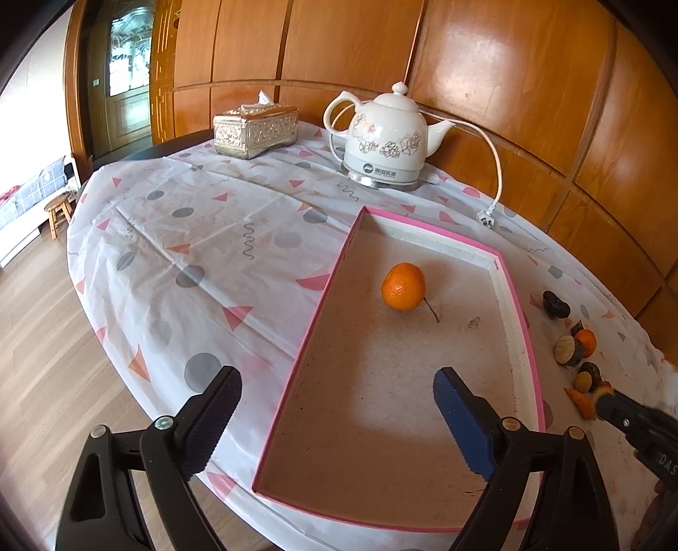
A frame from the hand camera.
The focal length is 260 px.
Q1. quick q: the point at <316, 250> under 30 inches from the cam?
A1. yes

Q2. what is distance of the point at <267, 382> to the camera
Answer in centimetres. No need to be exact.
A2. I'd estimate 17 centimetres.

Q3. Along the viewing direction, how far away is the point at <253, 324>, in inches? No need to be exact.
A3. Depth: 8 inches.

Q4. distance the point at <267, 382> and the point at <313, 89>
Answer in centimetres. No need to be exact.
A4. It's about 69 centimetres.

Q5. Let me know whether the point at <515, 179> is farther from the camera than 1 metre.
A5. no

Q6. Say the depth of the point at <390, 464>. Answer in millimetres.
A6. 138 millimetres or so.

